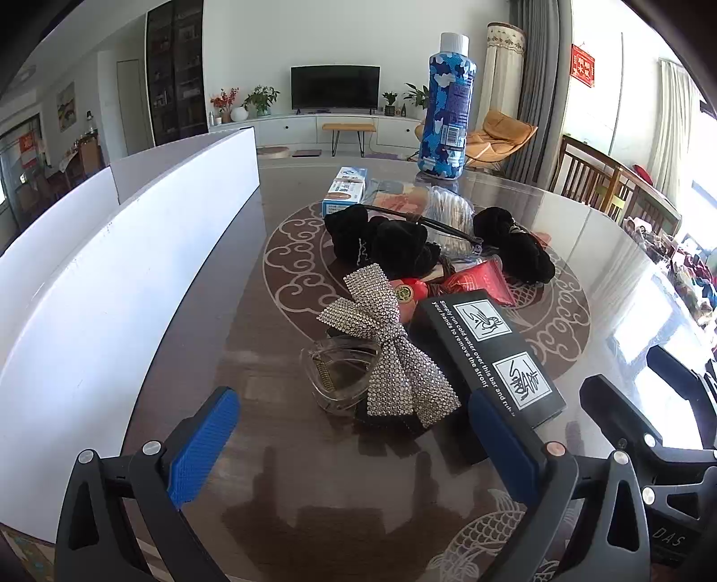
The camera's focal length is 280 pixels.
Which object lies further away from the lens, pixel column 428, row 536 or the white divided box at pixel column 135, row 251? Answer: The white divided box at pixel column 135, row 251
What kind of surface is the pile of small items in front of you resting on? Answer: The items are resting on a glossy brown table with decorative patterns.
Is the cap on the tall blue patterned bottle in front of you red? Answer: No, the cap on the blue patterned bottle is white.
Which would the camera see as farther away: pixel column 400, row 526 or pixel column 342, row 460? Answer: Pixel column 342, row 460
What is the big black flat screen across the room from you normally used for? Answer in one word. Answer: Watching
